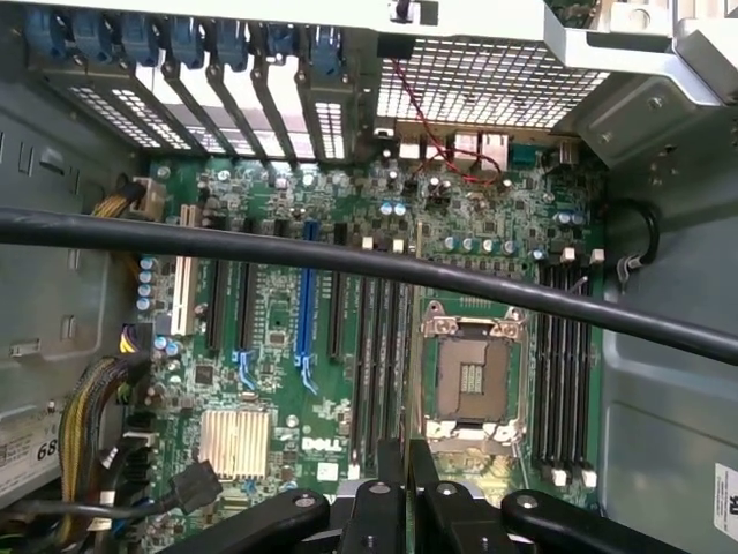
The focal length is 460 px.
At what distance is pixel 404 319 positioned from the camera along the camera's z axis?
0.314 meters

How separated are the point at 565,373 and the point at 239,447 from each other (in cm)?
22.8

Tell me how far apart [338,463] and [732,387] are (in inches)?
8.93

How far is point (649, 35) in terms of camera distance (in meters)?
0.189

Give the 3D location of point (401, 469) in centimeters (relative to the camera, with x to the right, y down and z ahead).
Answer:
(0.9, 5.2, 12.6)

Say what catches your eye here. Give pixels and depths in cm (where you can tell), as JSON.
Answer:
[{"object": "black cable", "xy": [347, 256]}, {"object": "CPU socket", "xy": [471, 375], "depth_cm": 31.4}]

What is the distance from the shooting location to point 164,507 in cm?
23.6

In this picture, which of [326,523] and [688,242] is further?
[688,242]

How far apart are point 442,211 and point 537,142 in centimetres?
7.8

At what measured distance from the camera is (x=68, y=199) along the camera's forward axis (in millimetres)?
244

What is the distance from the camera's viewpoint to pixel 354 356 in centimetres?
31.3

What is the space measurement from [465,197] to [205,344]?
0.205 meters

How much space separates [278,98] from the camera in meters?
0.227

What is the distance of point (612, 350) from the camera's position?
12.25 inches

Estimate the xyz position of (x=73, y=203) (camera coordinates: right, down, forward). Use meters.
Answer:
(-0.163, -0.043, 0.248)

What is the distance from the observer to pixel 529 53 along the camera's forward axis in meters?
0.185

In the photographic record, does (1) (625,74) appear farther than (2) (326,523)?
Yes

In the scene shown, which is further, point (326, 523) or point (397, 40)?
point (397, 40)
